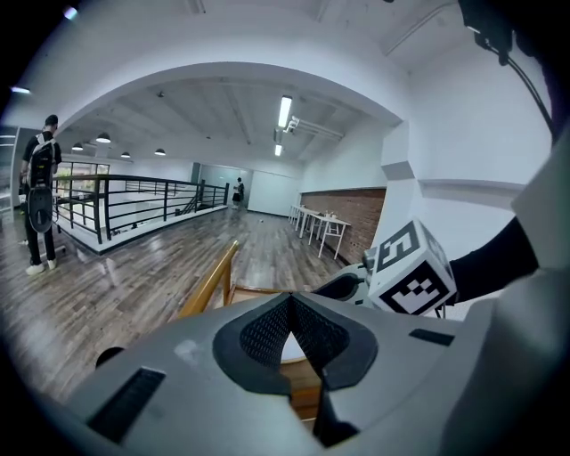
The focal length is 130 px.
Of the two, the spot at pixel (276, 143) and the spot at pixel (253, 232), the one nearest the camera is the spot at pixel (253, 232).
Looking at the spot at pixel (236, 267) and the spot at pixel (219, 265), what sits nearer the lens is the spot at pixel (219, 265).
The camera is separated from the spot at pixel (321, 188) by 12.5 feet.
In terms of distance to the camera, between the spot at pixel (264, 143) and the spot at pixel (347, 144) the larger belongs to the spot at pixel (264, 143).
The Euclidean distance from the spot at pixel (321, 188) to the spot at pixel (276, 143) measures 7.3 feet.
